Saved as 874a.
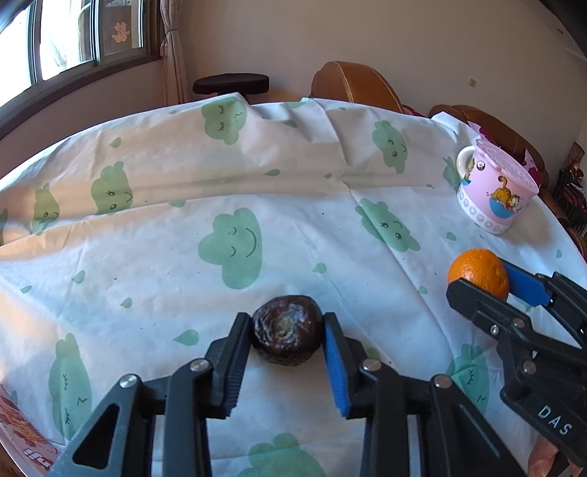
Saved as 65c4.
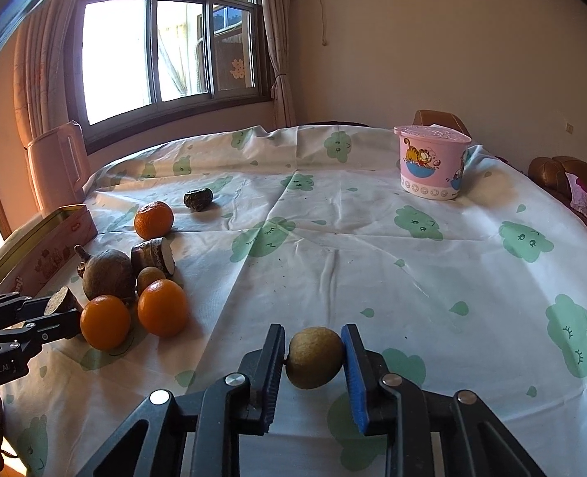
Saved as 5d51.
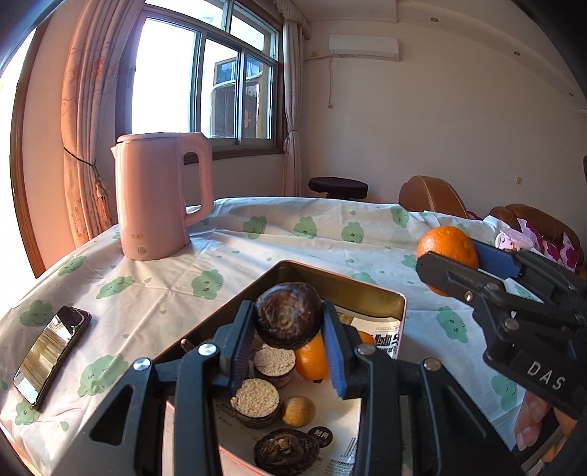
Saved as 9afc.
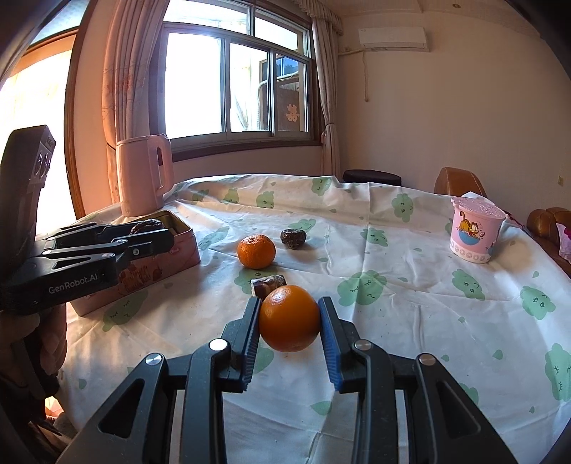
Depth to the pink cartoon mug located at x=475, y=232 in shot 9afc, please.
about 237 millimetres
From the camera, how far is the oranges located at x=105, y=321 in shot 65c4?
about 121 millimetres
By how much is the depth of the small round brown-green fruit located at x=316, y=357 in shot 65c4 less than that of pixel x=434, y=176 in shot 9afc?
1771 millimetres
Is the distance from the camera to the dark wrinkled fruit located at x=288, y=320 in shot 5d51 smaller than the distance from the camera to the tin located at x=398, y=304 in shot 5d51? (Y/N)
Y
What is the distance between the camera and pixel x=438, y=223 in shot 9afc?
about 347 millimetres
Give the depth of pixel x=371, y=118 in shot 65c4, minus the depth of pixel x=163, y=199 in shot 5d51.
1826 millimetres
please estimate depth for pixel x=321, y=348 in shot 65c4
about 95 millimetres
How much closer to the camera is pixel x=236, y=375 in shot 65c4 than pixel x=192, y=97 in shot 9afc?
1094 millimetres
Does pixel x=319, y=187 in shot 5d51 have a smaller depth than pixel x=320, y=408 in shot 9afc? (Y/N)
N
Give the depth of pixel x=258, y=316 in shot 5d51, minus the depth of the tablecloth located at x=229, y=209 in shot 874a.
-75 millimetres
